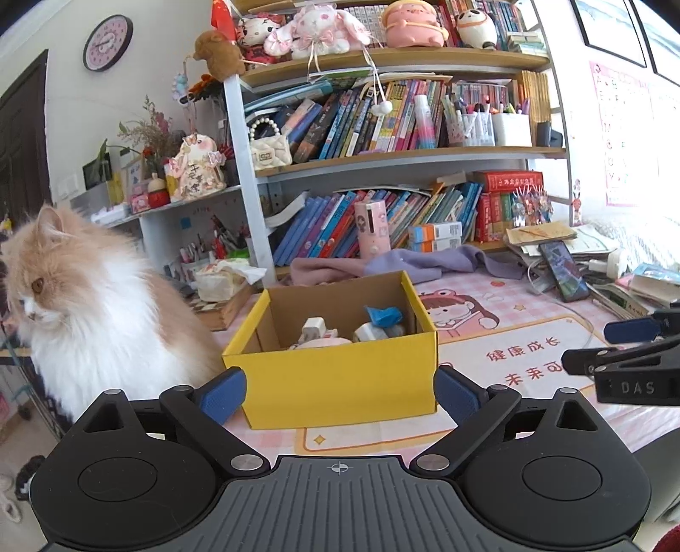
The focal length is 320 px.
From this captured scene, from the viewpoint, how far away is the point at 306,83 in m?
0.714

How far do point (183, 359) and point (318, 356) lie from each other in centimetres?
19.1

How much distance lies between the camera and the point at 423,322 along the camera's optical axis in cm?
36.3

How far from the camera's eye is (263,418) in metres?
0.369

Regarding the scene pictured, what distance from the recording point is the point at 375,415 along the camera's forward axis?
0.362 meters

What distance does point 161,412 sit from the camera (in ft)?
0.262

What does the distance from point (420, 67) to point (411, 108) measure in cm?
15.6

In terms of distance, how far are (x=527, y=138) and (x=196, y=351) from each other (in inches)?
37.28

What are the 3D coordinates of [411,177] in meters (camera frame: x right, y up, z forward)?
(0.224, 0.371, 0.955)

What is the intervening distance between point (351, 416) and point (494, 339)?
0.936 ft

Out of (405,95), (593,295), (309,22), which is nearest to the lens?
(593,295)

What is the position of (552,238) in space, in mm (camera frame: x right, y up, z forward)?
(507, 130, 633)

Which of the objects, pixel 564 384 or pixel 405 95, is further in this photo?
pixel 405 95

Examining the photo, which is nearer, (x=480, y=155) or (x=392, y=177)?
(x=480, y=155)

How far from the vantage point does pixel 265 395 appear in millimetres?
354

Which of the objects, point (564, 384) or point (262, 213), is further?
point (262, 213)

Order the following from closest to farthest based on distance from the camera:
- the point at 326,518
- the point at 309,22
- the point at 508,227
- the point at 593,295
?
the point at 326,518
the point at 593,295
the point at 309,22
the point at 508,227

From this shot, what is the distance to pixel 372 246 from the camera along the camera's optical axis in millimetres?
832

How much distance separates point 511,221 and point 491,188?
121mm

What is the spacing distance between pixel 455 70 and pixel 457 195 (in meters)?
0.404

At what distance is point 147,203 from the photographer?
855mm

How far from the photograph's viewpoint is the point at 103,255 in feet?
0.859

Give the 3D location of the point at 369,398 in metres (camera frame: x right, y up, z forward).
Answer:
(0.032, -0.123, 0.352)
